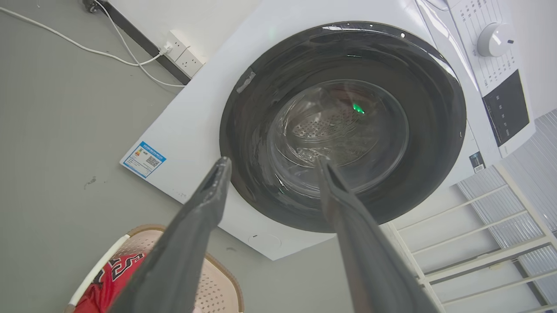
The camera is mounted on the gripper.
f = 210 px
What's the depth to the spot at <99, 227> in cm? Number only.
48.0

Guess how far the spot at <481, 104> is from the lens. (Unit: cm) Number only.
44.8

Compare the depth of the spot at <362, 75> and the spot at <271, 131>; which is closer to the camera?
spot at <362, 75>

I'm wondering how far the spot at <244, 98> is from the spot at <99, 227>. (Unit: cm) Number only.
45.3

distance camera the spot at <244, 98>
(Unit: cm) Number only.
40.2

What is the distance between the camera and the spot at <66, 174> in cm? Number only.
48.7

